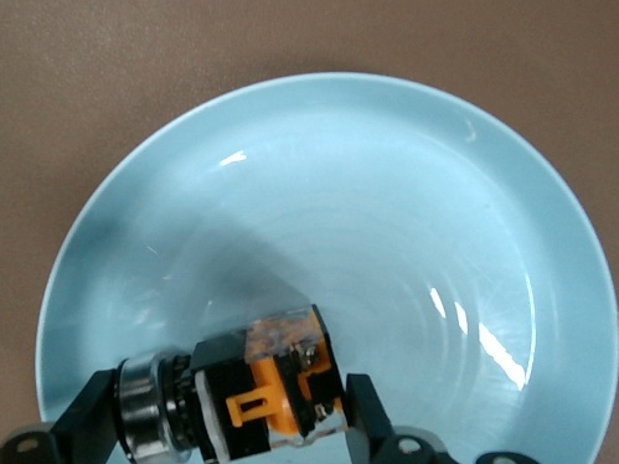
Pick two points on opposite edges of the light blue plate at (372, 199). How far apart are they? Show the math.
Actual size ≈ 17.1 cm
Edges: (72, 228), (614, 303)
Size in the image = √((614 - 72)² + (303 - 228)²) = 547 px
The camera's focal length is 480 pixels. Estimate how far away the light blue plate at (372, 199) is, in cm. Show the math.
Depth = focal length · actual size / size in the image = 480 · 17.1 / 547 = 15.0 cm
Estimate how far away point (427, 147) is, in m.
0.158
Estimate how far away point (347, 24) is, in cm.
16.0
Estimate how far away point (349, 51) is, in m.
0.161
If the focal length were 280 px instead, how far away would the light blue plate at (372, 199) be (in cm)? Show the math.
Depth = focal length · actual size / size in the image = 280 · 17.1 / 547 = 8.8 cm
